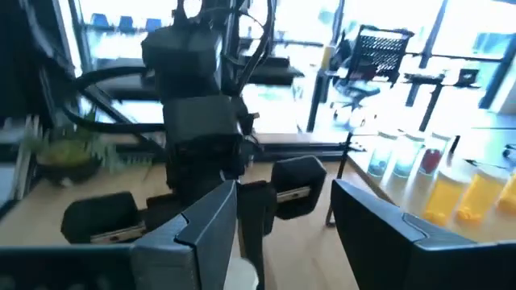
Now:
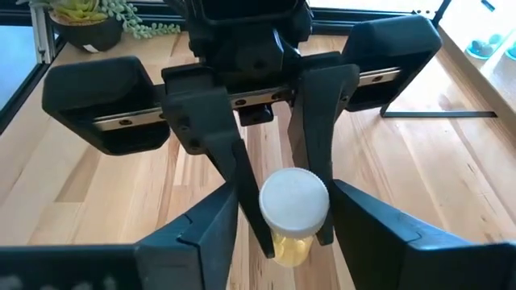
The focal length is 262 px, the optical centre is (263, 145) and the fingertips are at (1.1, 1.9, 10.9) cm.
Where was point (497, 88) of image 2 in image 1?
[391, 197]
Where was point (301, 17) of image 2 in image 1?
[236, 161]
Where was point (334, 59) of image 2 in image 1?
[262, 184]
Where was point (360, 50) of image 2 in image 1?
[279, 178]
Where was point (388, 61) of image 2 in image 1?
[302, 182]
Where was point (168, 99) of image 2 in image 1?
[149, 219]
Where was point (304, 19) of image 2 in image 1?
[238, 162]
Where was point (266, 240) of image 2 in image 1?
out of view
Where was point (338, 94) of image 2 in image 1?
[263, 209]
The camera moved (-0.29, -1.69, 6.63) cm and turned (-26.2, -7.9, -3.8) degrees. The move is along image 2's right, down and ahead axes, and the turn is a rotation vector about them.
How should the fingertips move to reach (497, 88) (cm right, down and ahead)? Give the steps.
Same point in image 1: (391, 197)
Lens distortion: small
Corrected for the turn = (391, 197) rotated by (26.2, 7.9, 3.8) degrees = (441, 85)
Parallax in x = 441 - 497 = -56 px
Pixels from centre = 441 - 263 = 178 px
Depth = (focal length * move right - pixels from centre * move ahead) / parallax = (262 * (-0.29) - 178 * 6.63) / (-56) = (-75.98 - 1180.14) / (-56) = -1256.12 / (-56) = 22.4 cm
Right of the camera: about 20.3 cm
Down from the camera: about -5.0 cm
From the fingertips = (right, down, depth) - fingertips = (20.3, -5.0, 22.4) - (1.1, 1.9, 10.9) = (19.2, -6.9, 11.5) cm
If I closed now, would that point be between the fingertips? no
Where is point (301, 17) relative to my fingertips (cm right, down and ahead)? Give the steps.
Same point in image 1: (236, 161)
Lens distortion: small, but there's too little parallax to triangulate reliably
Depth: about 12.6 cm
Right of the camera = (x - centre x) * depth / focal length = (301 - 263) * 12.6 / 262 = 1.8 cm
Down from the camera = (y - centre y) * depth / focal length = (17 - 145) * 12.6 / 262 = -6.2 cm
From the fingertips = (right, down, depth) - fingertips = (1.8, -6.2, 12.6) - (1.1, 1.9, 10.9) = (0.7, -8.1, 1.7) cm
If I closed now, would that point be between the fingertips? no
